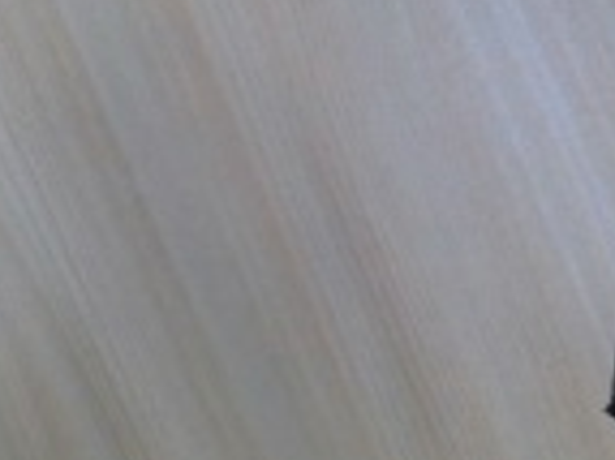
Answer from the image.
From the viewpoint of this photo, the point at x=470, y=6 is 21.8 cm away.
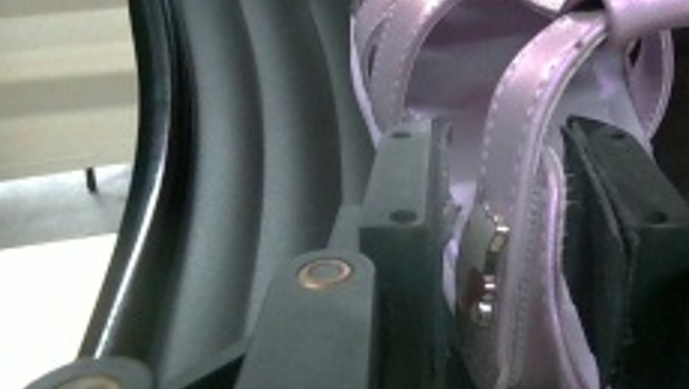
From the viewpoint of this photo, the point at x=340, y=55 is 18.9 cm away.
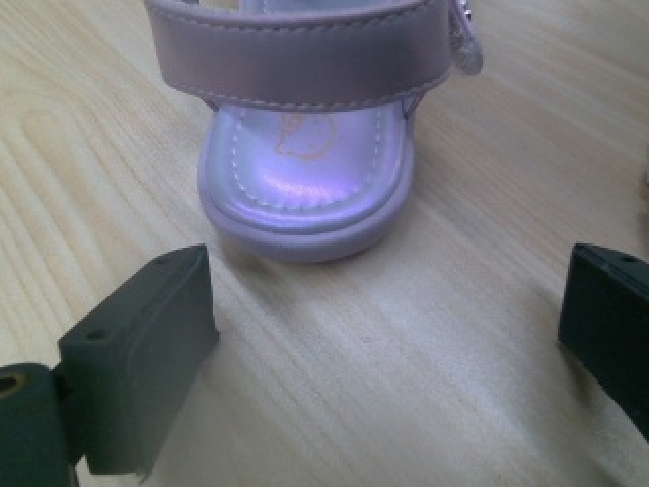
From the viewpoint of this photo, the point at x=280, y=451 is 9.0 cm away.
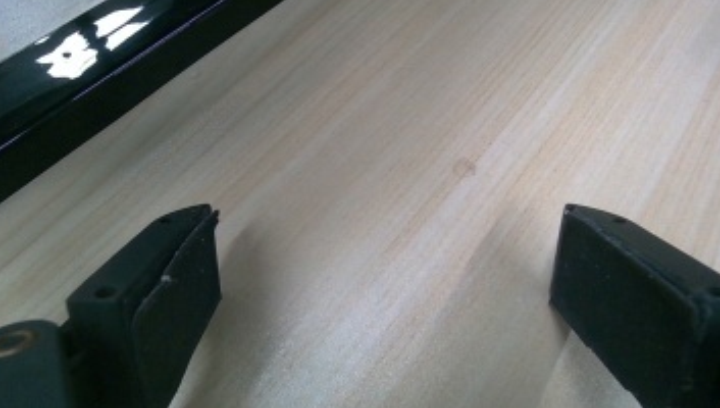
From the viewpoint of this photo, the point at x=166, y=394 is 6.7 cm away.
